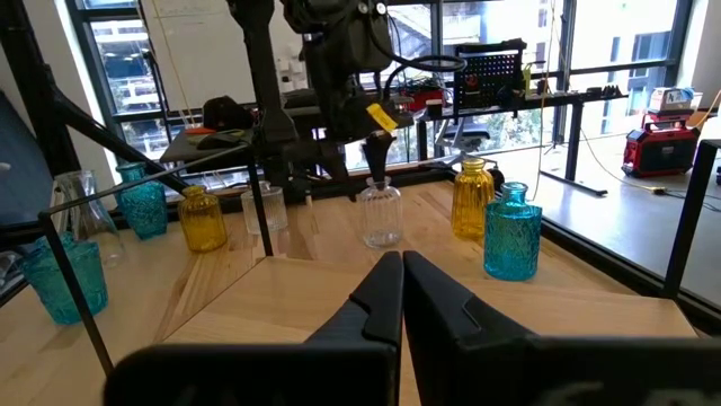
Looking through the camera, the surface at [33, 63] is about 0.59 m away.
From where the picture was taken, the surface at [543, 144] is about 3.58 m away.
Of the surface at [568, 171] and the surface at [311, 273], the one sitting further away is the surface at [568, 171].
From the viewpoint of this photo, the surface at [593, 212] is 2.68 m away.
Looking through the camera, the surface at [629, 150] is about 3.34 m away.
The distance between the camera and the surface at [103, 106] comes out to 3.03 m.
